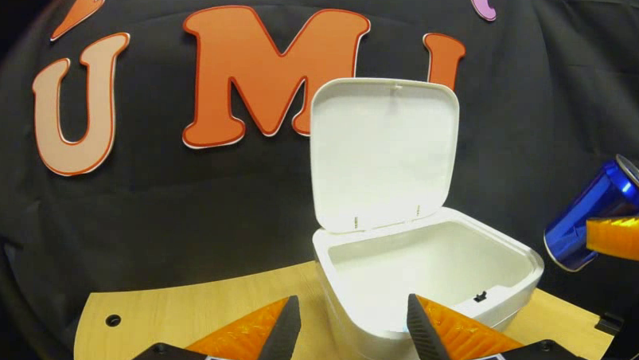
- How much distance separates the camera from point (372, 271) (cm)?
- Close to 33.9cm.
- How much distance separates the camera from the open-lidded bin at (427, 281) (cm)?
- Close to 36.6cm.
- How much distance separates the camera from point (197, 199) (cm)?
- Close to 48.2cm.
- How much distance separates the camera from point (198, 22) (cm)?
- Close to 33.3cm.
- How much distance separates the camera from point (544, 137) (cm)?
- Close to 45.2cm.
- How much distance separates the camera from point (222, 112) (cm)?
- Close to 43.2cm.
